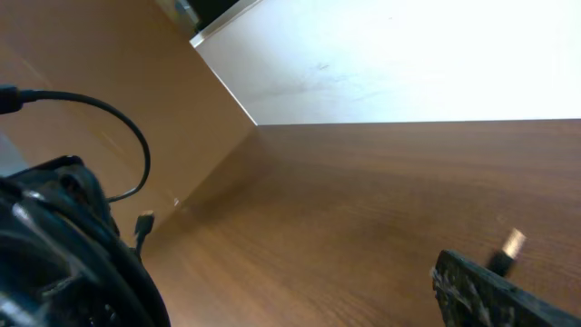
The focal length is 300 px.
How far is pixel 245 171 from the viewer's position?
36.60 inches

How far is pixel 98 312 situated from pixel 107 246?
0.247 ft

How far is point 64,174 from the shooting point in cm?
17.9

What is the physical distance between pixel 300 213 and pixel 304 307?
208 millimetres

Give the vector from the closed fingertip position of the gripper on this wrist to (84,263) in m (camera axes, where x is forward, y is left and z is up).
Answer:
(0.038, 0.092, -0.011)

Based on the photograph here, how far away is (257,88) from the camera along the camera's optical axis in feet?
3.178

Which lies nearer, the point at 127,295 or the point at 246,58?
the point at 127,295

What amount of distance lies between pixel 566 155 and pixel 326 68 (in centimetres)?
45.9

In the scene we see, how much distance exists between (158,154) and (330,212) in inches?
26.53

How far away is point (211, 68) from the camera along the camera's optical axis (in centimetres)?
107.7

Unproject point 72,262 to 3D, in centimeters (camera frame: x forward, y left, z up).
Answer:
(13.3, 9.9, -4.6)

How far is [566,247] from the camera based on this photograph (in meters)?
0.323

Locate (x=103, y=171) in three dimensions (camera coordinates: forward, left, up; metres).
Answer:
(0.899, 0.568, -0.028)

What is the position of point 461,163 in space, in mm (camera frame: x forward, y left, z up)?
(484, -286, -2)

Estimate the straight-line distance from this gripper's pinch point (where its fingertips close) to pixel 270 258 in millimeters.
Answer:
504

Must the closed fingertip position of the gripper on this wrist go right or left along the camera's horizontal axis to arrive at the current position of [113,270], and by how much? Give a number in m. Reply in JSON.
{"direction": "left", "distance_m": 0.047}

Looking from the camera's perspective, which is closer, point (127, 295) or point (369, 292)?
point (127, 295)

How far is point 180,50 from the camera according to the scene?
1.012m

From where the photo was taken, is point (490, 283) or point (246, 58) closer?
point (490, 283)

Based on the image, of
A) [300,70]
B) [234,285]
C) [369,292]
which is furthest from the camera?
[300,70]

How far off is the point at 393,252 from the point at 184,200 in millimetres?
792

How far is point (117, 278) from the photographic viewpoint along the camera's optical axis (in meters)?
0.081

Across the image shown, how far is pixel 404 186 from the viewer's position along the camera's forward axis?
0.516m

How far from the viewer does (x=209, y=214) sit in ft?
2.793

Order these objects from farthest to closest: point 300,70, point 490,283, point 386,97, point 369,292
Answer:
point 300,70, point 386,97, point 369,292, point 490,283

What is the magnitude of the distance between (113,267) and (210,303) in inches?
22.20

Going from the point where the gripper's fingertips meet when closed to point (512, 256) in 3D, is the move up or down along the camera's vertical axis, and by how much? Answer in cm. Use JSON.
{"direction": "down", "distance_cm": 7.7}
